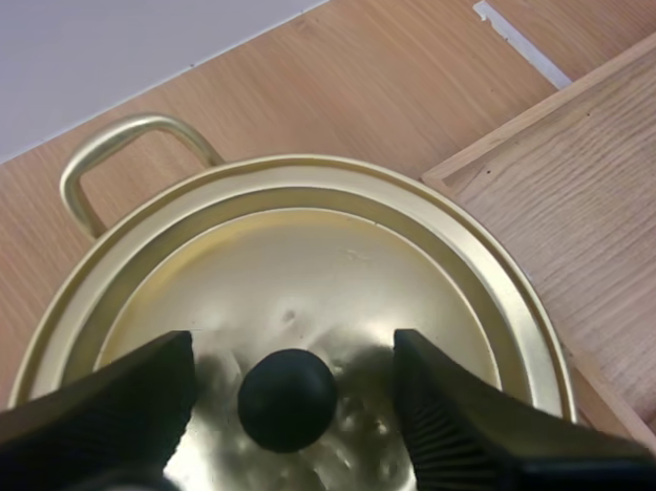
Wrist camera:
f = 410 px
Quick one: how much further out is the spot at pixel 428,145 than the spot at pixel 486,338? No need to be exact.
Along the viewing axis, the spot at pixel 428,145 lies beyond the spot at pixel 486,338 by 11 cm.
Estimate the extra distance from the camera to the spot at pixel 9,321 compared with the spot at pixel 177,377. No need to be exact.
The spot at pixel 9,321 is more remote from the camera than the spot at pixel 177,377 by 9 cm.
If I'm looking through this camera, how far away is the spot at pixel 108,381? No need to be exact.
The depth of the spot at pixel 108,381 is 9 cm.
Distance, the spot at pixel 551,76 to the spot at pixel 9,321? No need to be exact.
The spot at pixel 551,76 and the spot at pixel 9,321 are 34 cm apart.
